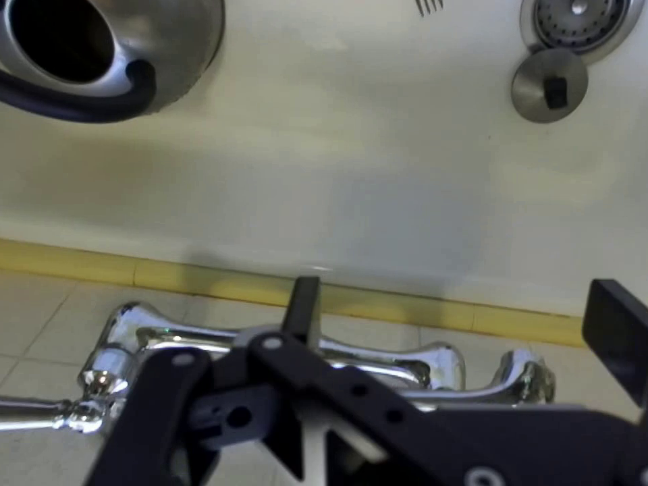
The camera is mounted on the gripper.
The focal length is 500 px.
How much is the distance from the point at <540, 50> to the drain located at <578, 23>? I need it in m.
0.039
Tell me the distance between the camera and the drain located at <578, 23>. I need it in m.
0.458
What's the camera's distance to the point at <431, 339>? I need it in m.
0.468
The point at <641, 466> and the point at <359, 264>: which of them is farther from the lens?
point at <359, 264>
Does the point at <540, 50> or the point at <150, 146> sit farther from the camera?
point at <150, 146>
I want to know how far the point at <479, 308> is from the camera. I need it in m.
0.478
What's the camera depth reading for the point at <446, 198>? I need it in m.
0.555
